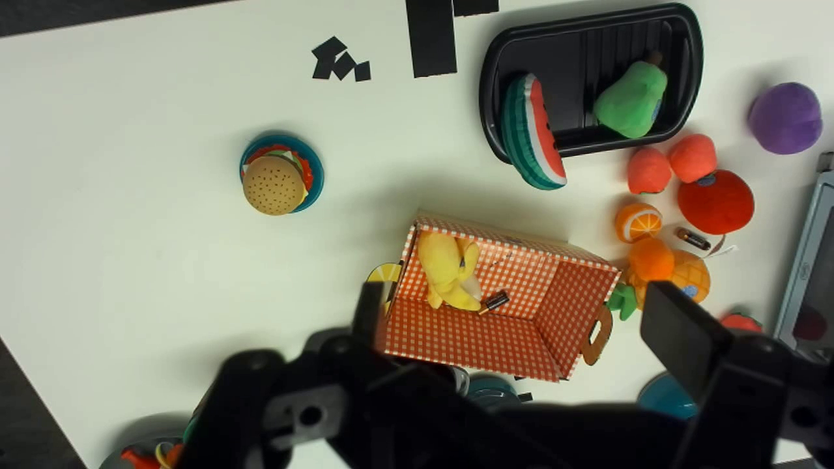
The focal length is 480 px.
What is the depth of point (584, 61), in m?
0.554
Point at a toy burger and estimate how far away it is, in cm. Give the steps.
Position in the image: (282, 171)
Edges: (242, 183), (321, 164)
Size in pixels = sqrt((321 - 242)**2 + (183 - 164)**2) = 81 px
Real size ~ 9.4 cm
Distance from the camera = focal length * real size / size in pixels = 480 * 9.4 / 81 = 55.7 cm
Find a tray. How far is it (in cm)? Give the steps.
Position in the image: (577, 53)
Edges: (479, 101), (702, 67)
Size in pixels = sqrt((702 - 479)**2 + (101 - 67)**2) = 226 px
Real size ~ 25.2 cm
Distance from the camera = focal length * real size / size in pixels = 480 * 25.2 / 226 = 53.5 cm
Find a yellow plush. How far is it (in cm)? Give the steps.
Position in the image: (447, 253)
Edges: (424, 271), (473, 270)
Size in pixels = sqrt((473 - 424)**2 + (271 - 270)**2) = 49 px
Real size ~ 6.3 cm
Distance from the camera = focal length * real size / size in pixels = 480 * 6.3 / 49 = 61.7 cm
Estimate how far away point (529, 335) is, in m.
0.687
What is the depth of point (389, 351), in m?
0.599
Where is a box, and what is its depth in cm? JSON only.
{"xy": [522, 341], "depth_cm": 67.8}
